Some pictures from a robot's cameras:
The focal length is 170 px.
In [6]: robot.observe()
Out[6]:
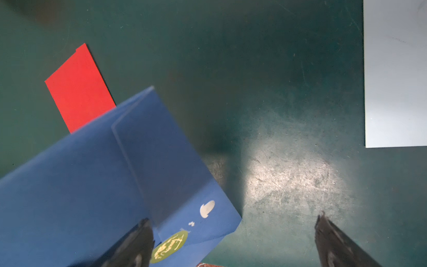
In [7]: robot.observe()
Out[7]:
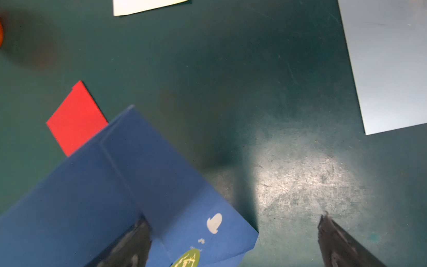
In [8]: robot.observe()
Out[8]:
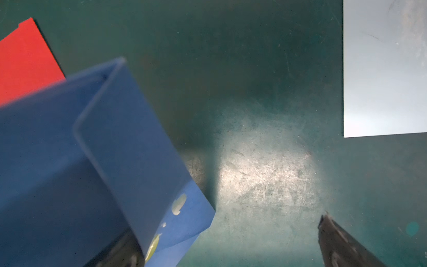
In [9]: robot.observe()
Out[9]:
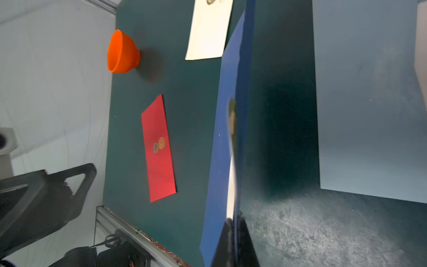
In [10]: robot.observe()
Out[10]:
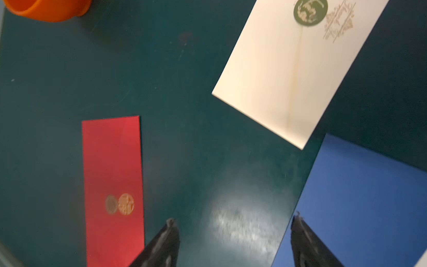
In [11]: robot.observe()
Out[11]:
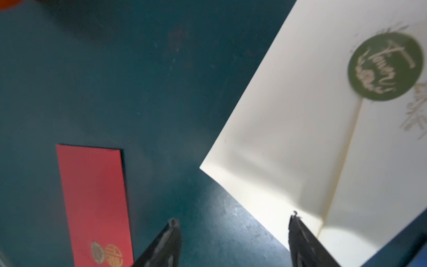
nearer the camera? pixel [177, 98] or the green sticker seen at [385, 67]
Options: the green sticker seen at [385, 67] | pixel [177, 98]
the green sticker seen at [385, 67]
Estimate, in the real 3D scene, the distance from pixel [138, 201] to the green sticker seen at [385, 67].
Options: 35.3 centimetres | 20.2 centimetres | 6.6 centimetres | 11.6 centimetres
20.2 centimetres
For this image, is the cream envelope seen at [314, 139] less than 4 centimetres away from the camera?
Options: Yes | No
No
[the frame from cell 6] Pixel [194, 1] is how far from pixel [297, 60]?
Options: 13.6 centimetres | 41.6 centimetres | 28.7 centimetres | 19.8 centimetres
13.6 centimetres
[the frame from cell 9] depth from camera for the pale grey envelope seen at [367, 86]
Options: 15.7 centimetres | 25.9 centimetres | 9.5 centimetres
15.7 centimetres
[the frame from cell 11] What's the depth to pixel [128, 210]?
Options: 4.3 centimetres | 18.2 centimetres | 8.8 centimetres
18.2 centimetres
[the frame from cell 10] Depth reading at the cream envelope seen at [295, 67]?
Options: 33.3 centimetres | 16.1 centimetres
16.1 centimetres
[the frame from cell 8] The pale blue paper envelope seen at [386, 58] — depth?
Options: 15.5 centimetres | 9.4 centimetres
15.5 centimetres
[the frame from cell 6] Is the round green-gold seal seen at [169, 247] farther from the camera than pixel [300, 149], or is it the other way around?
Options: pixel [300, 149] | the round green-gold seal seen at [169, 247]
pixel [300, 149]
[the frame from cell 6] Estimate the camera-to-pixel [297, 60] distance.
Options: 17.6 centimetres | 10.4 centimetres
17.6 centimetres
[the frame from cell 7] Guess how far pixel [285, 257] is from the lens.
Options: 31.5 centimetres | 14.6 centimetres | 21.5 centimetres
21.5 centimetres
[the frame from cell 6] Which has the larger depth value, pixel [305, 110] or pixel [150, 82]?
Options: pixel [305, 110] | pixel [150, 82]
pixel [150, 82]
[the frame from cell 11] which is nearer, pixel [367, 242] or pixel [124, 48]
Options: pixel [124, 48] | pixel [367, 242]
pixel [367, 242]
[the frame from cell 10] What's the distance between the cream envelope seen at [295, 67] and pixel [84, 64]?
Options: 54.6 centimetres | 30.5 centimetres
30.5 centimetres
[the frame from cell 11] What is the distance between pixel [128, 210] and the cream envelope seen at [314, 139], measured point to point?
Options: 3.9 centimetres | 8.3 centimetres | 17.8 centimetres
17.8 centimetres
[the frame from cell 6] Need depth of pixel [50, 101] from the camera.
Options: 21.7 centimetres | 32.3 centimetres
32.3 centimetres
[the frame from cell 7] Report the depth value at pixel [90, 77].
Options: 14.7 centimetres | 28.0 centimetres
28.0 centimetres
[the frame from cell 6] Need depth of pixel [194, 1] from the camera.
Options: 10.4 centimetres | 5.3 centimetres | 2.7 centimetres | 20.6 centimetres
20.6 centimetres
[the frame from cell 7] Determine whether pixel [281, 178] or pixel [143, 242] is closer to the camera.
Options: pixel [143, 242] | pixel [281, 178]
pixel [143, 242]
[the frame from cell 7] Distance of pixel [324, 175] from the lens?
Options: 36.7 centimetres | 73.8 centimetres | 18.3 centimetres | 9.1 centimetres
18.3 centimetres
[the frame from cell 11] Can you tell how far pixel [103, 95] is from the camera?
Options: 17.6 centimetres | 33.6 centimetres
17.6 centimetres
